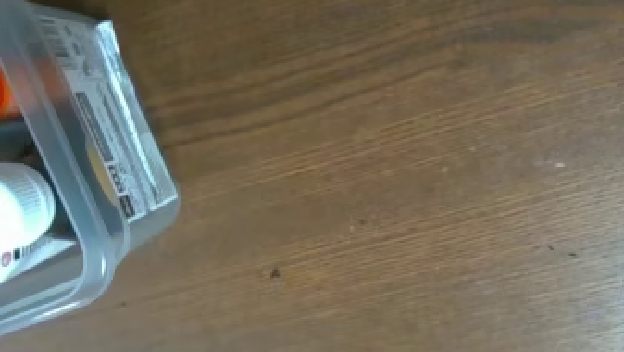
Which is at less depth: the point at column 43, row 100 or the point at column 137, row 43? Tell me briefly. Should be the point at column 43, row 100.
How far into the scene is the point at column 241, row 113, counting from the camera (centimetres)? Tell me briefly. Its depth is about 31.1 cm.
How far from the camera would you say the point at column 132, row 338 is (centimetres)? Tell me briefly. The camera is 34.7 cm from the point at column 132, row 338.
From this vantage point, how far off is the point at column 554, row 247 (centimetres)? Tell me briefly. Somewhere near 28.9 cm.
How far into the scene is the point at column 478, row 338, counting from the camera (centimetres)? Tell me briefly. The depth is 30.5 cm.
What is the true 3D distance from the point at column 478, row 338 to the point at column 241, row 113 (centimetres)? Tell me briefly. Approximately 16.8 cm.
What is the Euclidean distance between the point at column 132, row 338 and the point at column 43, row 100 (centimetres)? Tell me briefly. Approximately 16.9 cm.
